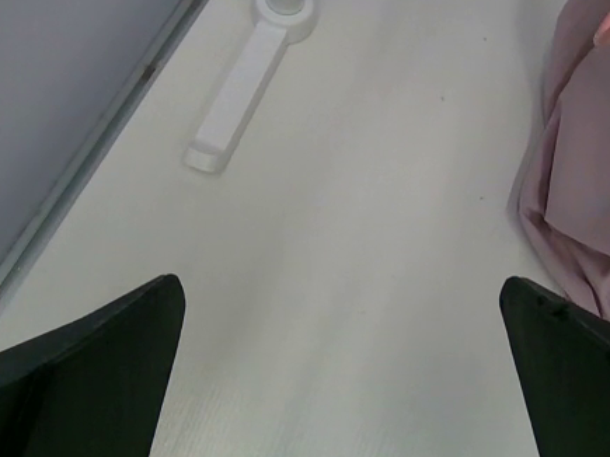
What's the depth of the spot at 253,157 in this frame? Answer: It's about 18.9 in away.
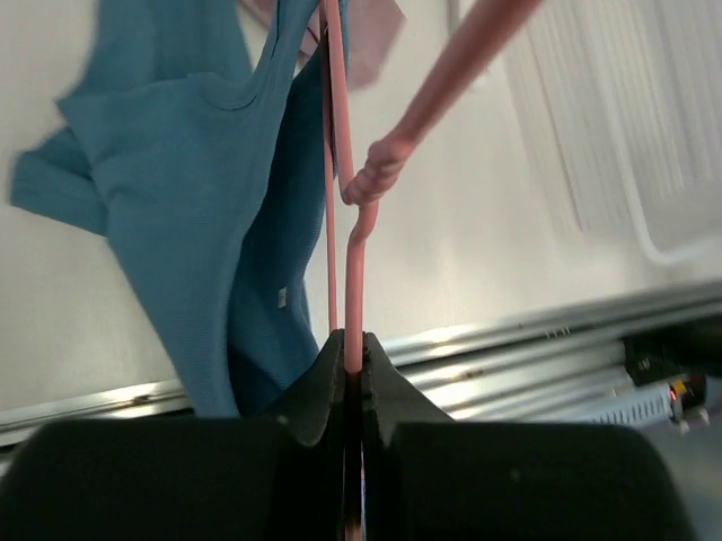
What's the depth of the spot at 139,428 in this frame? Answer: It's about 1.3 in away.
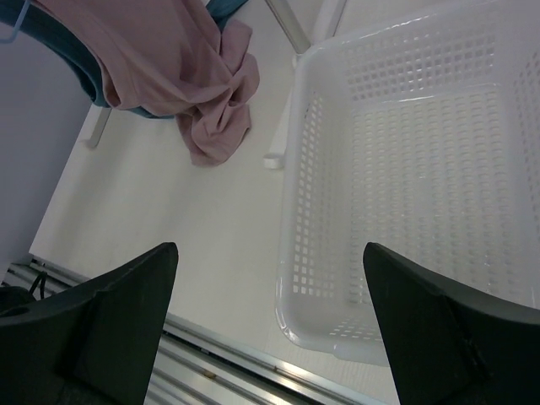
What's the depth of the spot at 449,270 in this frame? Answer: It's about 13.8 in away.
